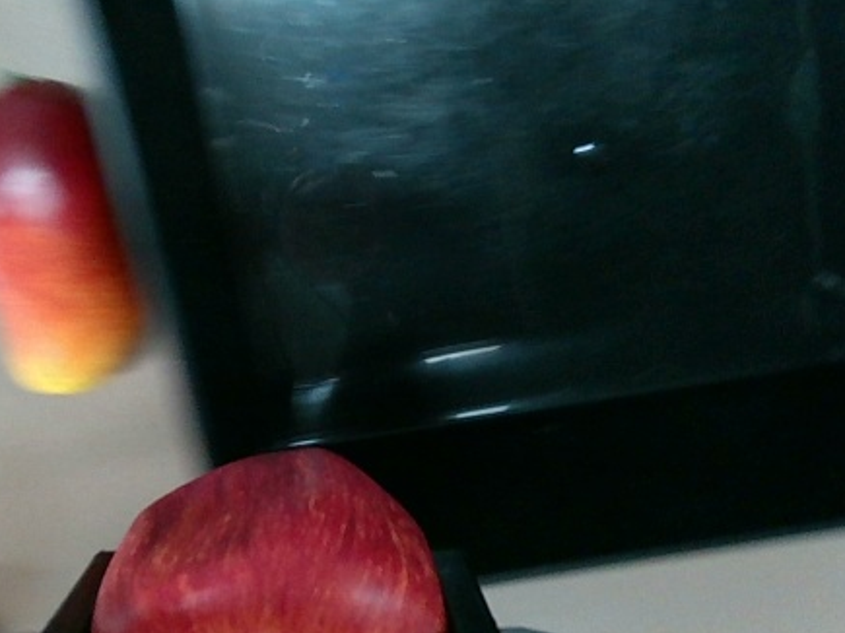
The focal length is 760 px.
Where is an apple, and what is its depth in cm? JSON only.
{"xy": [270, 616], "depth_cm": 12.1}
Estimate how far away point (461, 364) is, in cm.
33.3
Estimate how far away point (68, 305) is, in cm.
27.2
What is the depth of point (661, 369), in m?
0.333
